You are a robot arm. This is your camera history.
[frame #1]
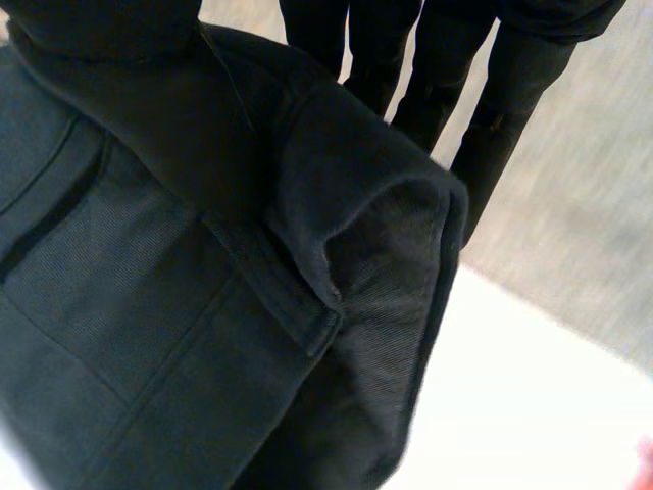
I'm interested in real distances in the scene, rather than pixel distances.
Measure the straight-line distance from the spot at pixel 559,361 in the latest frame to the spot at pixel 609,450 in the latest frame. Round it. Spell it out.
Fifteen centimetres.

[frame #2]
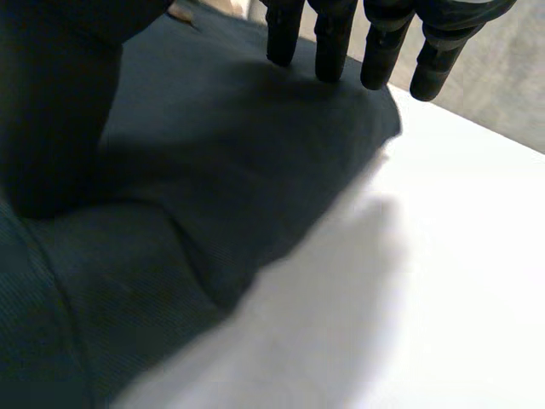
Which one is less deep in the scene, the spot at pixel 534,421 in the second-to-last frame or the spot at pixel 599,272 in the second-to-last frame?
The spot at pixel 534,421 in the second-to-last frame.

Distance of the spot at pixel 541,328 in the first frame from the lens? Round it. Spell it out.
Fifty-eight centimetres.

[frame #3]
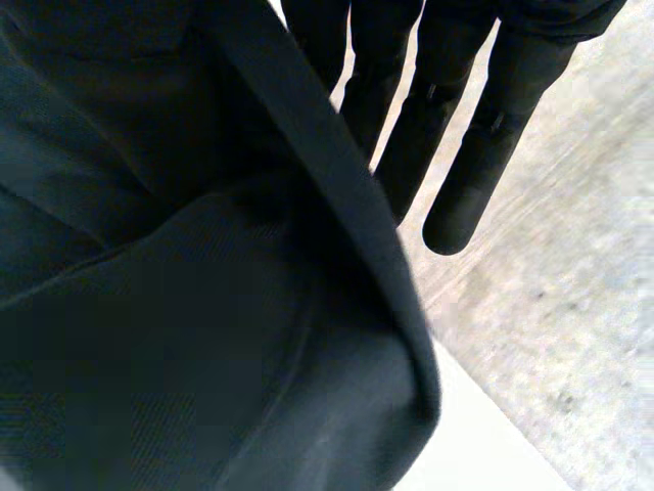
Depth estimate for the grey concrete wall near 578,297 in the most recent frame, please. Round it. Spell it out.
Fifty-two centimetres.

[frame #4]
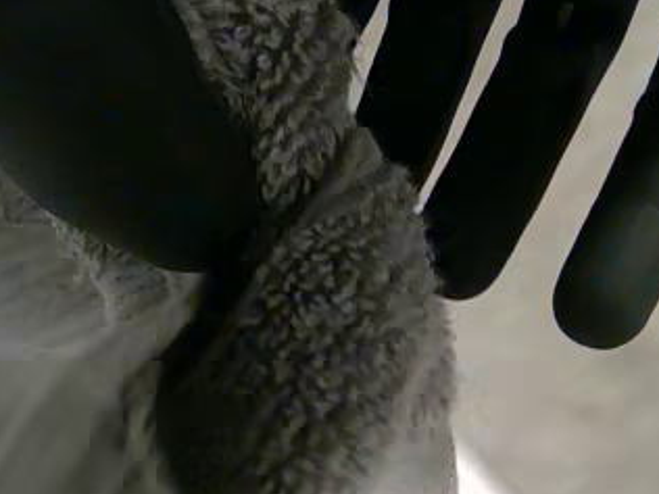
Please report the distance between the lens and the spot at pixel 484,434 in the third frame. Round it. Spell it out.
Forty-one centimetres.

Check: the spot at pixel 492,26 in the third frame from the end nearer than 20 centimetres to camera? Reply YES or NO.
NO.

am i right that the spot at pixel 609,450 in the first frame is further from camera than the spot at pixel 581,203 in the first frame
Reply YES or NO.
NO.

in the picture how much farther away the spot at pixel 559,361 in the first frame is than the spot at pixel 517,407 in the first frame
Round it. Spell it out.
Thirteen centimetres.

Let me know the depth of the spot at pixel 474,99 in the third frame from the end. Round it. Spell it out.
Fifty-two centimetres.

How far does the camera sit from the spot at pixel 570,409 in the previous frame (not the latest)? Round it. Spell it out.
Fifty centimetres.

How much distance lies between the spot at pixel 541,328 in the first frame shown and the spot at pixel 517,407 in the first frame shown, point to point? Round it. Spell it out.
Twenty-six centimetres.

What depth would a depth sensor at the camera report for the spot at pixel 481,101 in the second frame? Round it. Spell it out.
Fifty-two centimetres.

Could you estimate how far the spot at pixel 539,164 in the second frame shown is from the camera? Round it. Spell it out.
Forty-one centimetres.

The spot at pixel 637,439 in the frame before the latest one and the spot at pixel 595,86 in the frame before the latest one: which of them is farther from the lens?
The spot at pixel 595,86 in the frame before the latest one.

